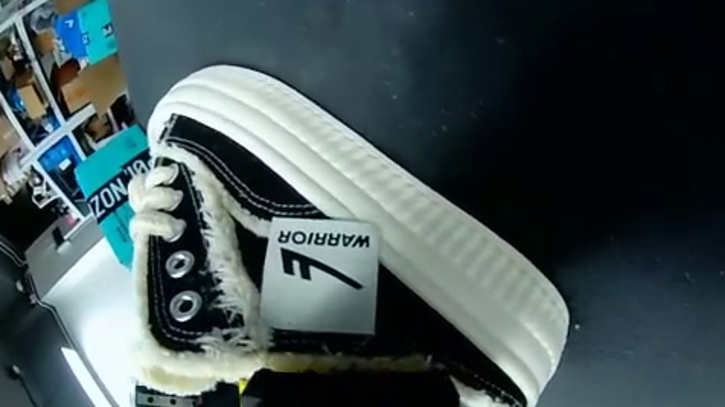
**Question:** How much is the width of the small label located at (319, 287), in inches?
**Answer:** 1.4 inches

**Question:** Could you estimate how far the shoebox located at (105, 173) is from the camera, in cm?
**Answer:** 39.8 centimeters

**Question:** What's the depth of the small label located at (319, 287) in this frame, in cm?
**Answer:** 9.5 centimeters

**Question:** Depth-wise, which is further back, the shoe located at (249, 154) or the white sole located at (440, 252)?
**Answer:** the shoe

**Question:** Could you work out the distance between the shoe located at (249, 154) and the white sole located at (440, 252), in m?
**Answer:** 0.080 meters

